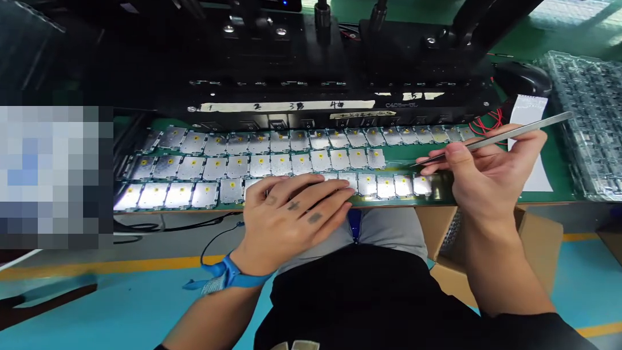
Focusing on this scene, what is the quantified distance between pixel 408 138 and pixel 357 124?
0.238ft

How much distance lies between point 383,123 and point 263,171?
0.171 m

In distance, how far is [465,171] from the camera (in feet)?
0.453

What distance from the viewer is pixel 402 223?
16.19 inches

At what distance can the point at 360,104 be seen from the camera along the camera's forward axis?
174mm

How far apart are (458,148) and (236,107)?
8.35 inches

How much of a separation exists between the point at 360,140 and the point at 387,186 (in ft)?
0.278

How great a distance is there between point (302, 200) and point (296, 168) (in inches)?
2.47

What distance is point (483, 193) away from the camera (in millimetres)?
130

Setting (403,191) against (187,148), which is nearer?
(403,191)

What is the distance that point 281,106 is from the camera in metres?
0.181

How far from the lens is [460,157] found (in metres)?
0.138

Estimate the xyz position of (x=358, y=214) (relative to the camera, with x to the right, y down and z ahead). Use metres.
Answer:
(0.151, 0.168, 0.556)

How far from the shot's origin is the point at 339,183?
7.40 inches

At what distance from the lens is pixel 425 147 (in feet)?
0.688

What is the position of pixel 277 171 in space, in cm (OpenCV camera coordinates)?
(-3.5, -0.6, 21.8)

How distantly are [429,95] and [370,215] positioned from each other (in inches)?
15.69

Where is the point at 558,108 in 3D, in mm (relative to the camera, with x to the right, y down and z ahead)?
(378, -135, 186)

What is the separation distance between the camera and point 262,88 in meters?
0.180
